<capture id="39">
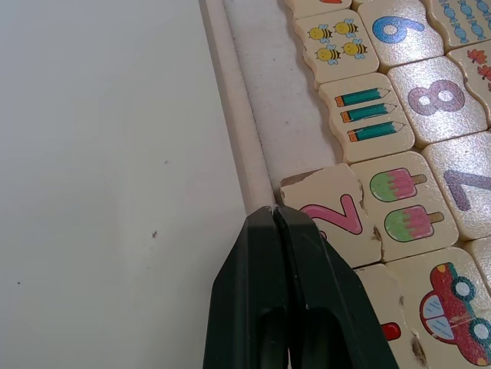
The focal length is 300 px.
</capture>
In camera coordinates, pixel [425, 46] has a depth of 12.4 centimetres.
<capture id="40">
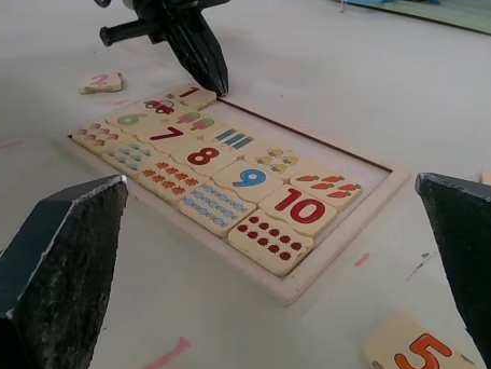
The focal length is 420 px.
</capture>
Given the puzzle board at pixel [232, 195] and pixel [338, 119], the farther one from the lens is pixel [338, 119].
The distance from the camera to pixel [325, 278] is 19.7 centimetres.
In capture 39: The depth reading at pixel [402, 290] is 9.4 centimetres.
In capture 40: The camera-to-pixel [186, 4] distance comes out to 32.0 centimetres.
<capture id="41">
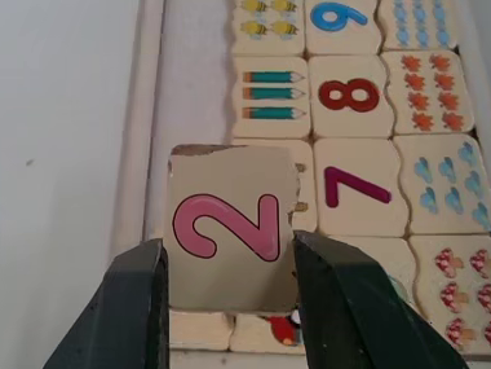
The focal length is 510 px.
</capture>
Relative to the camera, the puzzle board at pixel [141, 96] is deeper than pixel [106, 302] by 11.7 centimetres.
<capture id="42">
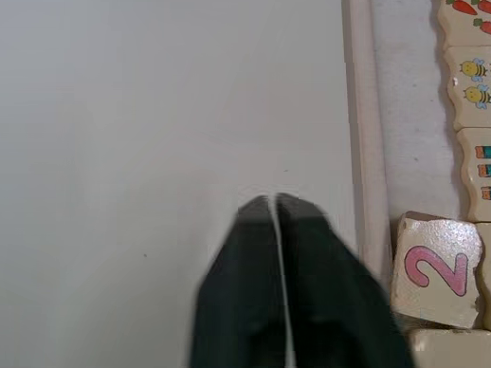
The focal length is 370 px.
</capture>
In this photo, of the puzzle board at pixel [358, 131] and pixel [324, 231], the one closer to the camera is pixel [324, 231].
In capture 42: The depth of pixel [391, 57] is 15.6 centimetres.
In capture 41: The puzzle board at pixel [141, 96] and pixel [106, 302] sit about 12.9 centimetres from each other.
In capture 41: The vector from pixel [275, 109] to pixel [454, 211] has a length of 6.7 centimetres.
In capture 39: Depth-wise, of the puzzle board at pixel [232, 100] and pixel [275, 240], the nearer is pixel [275, 240].
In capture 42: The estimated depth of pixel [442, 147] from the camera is 14.3 centimetres.
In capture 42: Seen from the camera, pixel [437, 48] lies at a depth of 15.4 centimetres.
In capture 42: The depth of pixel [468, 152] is 14.0 centimetres.
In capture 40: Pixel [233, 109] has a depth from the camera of 32.4 centimetres.
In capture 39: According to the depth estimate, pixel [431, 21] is 12.8 centimetres from the camera.
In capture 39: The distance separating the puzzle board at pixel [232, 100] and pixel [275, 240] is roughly 7.2 centimetres.
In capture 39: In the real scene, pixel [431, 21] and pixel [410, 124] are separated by 5.3 centimetres, point to point.
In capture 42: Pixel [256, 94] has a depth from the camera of 15.7 centimetres.
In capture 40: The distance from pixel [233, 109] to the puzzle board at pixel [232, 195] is 11.0 centimetres.
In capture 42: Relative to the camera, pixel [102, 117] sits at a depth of 16.0 centimetres.
